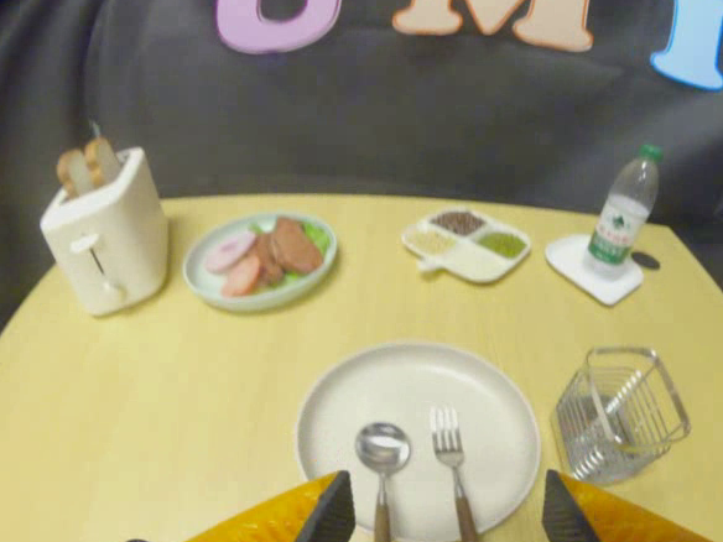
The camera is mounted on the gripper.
larger camera distance pixel column 212, row 397 or pixel column 532, row 239: pixel column 532, row 239
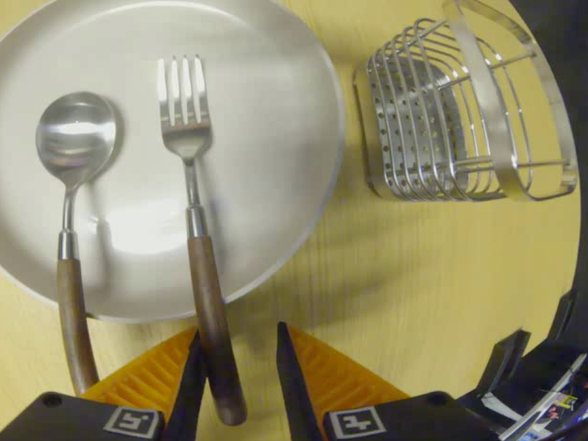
larger camera distance pixel column 420, row 409 or pixel column 41, row 32: pixel column 41, row 32
